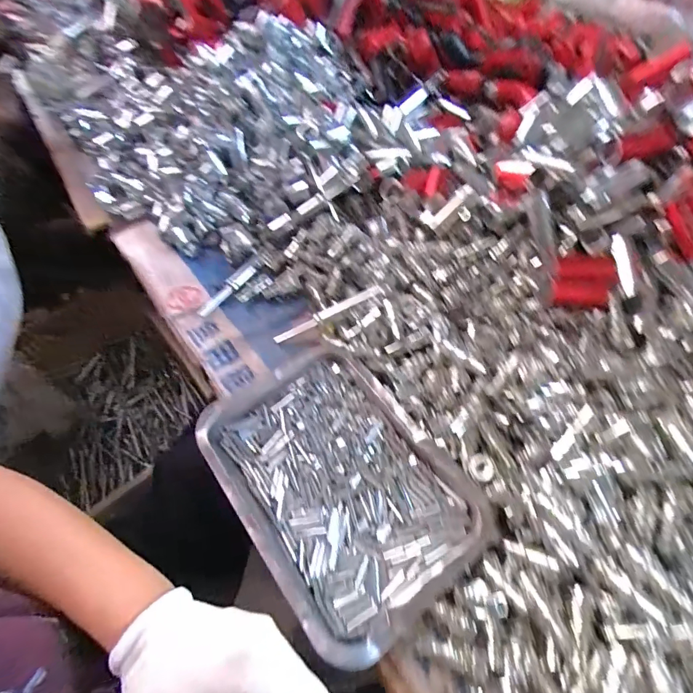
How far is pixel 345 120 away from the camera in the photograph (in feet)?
2.076

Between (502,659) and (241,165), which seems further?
(241,165)

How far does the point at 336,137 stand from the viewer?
0.609m

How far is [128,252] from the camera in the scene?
2.020 feet

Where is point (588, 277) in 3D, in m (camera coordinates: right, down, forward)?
(0.244, -0.070, 0.417)

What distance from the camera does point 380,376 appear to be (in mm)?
447

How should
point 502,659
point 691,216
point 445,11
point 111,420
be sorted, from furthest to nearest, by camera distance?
point 111,420, point 445,11, point 691,216, point 502,659

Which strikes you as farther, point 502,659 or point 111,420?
point 111,420

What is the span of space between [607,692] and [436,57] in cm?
89.3

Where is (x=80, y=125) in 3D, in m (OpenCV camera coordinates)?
(-0.487, -0.405, 0.759)

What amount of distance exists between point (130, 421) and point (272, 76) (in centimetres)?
75.1

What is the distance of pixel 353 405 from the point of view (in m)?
0.438

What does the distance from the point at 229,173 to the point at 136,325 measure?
1.989ft

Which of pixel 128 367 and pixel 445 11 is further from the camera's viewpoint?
pixel 128 367

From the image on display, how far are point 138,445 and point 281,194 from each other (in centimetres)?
65.0

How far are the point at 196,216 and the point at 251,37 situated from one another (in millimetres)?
334

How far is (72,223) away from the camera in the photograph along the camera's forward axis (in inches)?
33.19

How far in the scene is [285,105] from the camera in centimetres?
63.3

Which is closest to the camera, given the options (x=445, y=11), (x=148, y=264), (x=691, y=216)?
(x=691, y=216)

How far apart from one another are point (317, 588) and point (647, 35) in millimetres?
1363

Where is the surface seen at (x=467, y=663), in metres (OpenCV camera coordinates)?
(0.091, 0.238, 0.312)

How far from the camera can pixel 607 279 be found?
414 millimetres

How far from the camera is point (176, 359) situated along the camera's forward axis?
3.398 ft
